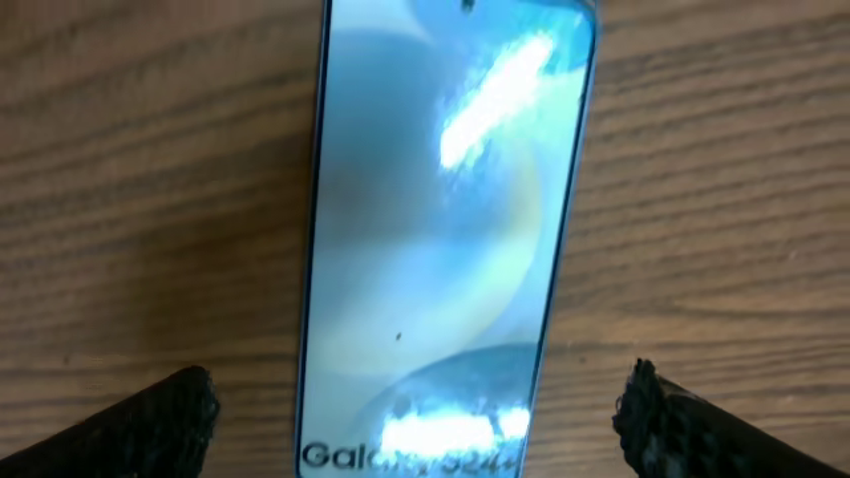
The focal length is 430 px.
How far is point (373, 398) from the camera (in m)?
0.14
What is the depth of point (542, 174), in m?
0.13
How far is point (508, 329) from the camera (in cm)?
13.8
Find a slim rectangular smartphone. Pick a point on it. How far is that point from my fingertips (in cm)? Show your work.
Where the fingertips would meet: at (421, 392), depth ≈ 9.5 cm
Slim rectangular smartphone: at (456, 77), depth ≈ 12.1 cm
Forward = object depth - fingertip depth = 12.1 - 9.5 = 2.6 cm
Right of the fingertips ≈ 1.0 cm
Down from the fingertips ≈ -7.9 cm
Distance = √(forward² + right² + down²) = √(2.6² + 1.0² + (-7.9)²) = 8.4 cm
